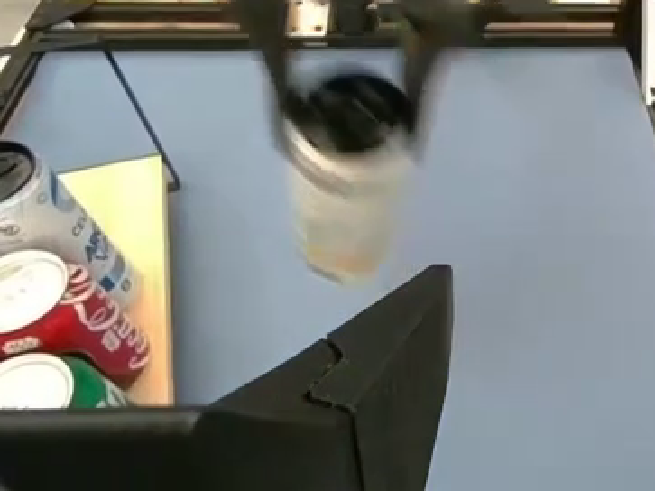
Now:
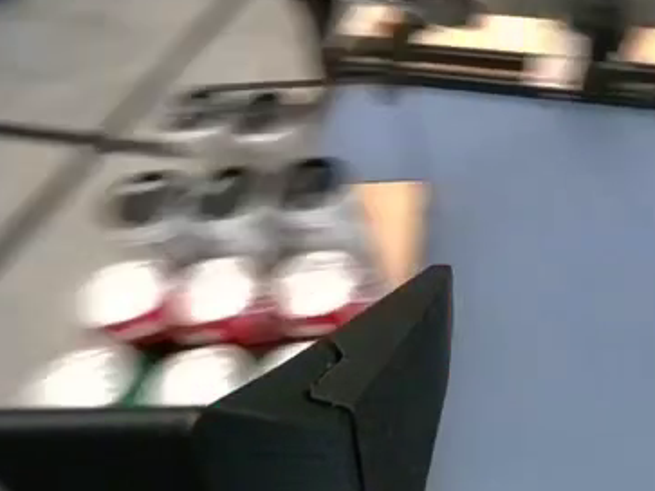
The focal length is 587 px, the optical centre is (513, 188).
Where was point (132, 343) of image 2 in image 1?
out of view
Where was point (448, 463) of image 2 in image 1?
hidden
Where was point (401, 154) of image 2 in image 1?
[136, 128]
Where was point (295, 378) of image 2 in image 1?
on the gripper
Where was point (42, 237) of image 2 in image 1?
out of view
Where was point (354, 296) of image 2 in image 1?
[63, 301]
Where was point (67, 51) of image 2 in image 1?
out of view
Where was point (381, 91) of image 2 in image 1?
[99, 58]
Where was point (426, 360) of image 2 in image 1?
on the gripper
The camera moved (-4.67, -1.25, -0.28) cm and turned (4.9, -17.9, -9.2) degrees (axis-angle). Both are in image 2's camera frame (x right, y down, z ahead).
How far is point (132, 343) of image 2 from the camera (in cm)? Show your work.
In image 1: out of view, so can't triangulate
Depth by eye ≈ 39.7 cm
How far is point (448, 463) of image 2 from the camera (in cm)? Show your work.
In image 1: hidden, so can't triangulate
Depth by eye ≈ 49.0 cm
